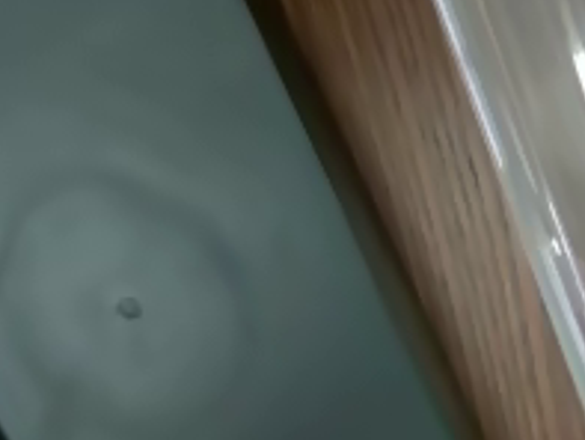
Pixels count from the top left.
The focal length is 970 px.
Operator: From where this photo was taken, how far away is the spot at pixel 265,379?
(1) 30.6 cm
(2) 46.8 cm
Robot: 1
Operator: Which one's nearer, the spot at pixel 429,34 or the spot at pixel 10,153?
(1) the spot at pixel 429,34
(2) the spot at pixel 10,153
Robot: 1
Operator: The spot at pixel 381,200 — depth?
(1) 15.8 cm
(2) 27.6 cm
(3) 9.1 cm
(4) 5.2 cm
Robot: 2
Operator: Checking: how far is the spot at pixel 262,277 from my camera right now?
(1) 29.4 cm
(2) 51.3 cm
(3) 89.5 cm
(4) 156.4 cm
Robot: 1
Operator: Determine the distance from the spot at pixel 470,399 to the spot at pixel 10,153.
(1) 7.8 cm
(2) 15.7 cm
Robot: 2
